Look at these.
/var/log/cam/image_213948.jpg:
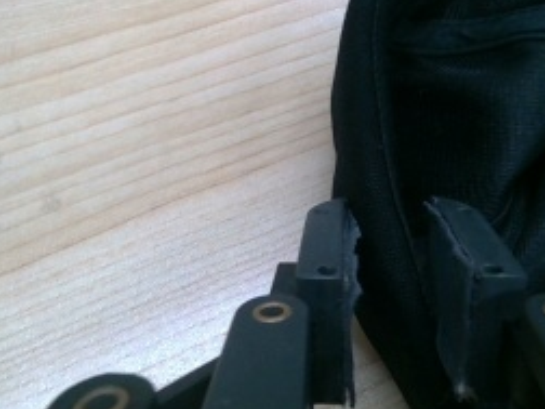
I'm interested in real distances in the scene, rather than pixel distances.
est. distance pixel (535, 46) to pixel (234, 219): 9cm
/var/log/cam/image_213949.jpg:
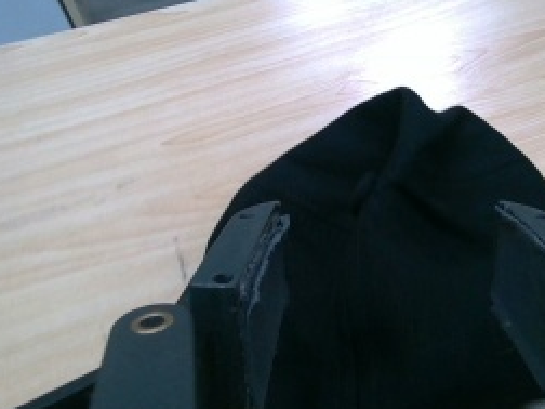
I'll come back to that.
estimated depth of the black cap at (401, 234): 24cm
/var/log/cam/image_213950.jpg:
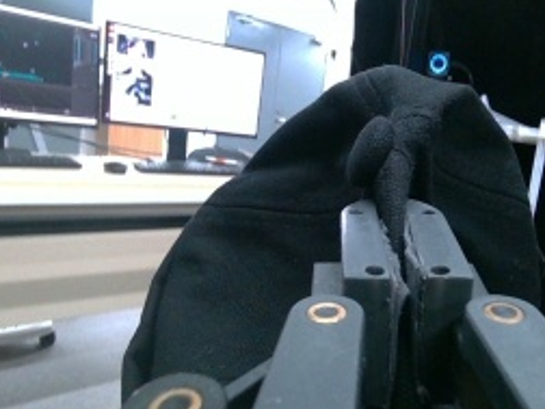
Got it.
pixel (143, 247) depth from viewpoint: 152cm
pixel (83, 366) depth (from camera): 170cm
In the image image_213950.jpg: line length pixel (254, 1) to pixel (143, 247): 354cm
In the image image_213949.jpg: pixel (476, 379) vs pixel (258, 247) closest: Pixel (258, 247)
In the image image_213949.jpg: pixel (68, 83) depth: 38cm
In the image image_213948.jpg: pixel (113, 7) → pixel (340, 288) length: 15cm
